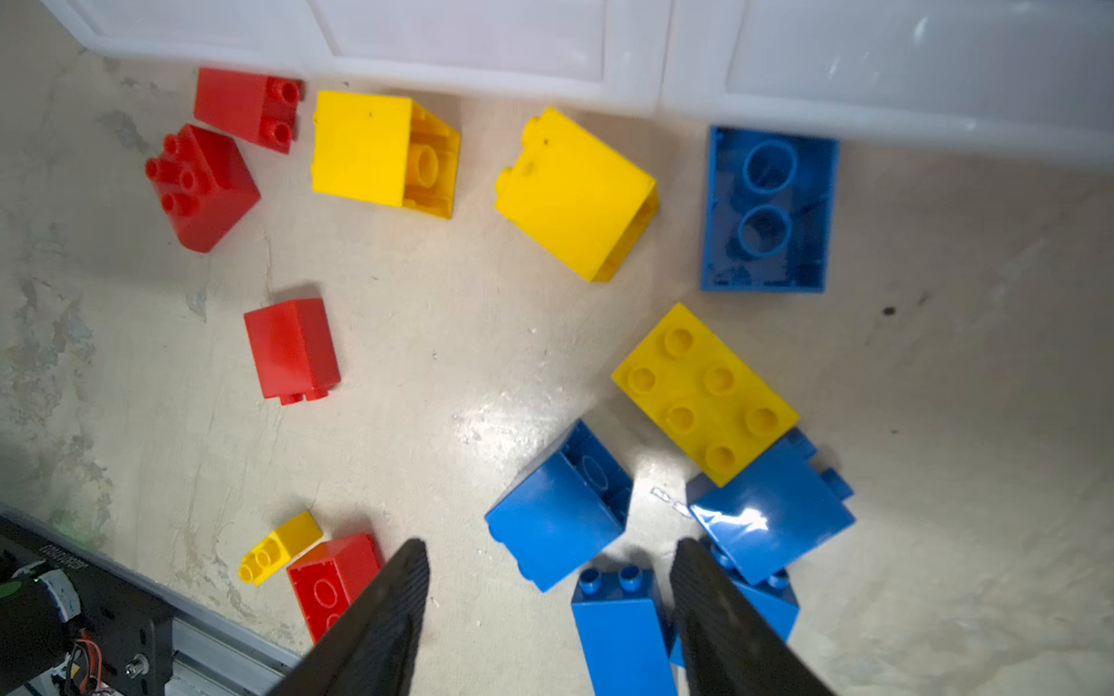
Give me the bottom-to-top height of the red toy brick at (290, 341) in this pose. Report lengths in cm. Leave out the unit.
1.5
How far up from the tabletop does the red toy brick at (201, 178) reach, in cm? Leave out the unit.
2.3
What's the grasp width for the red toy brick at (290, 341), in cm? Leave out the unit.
3.5
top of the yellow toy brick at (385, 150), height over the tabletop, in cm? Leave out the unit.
3.2
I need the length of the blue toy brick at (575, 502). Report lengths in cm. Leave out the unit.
4.9
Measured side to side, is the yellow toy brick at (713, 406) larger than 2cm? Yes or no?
yes
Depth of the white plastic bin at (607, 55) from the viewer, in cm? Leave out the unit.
10.0
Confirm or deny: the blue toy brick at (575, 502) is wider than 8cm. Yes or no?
no
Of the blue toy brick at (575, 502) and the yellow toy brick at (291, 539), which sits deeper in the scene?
yellow toy brick
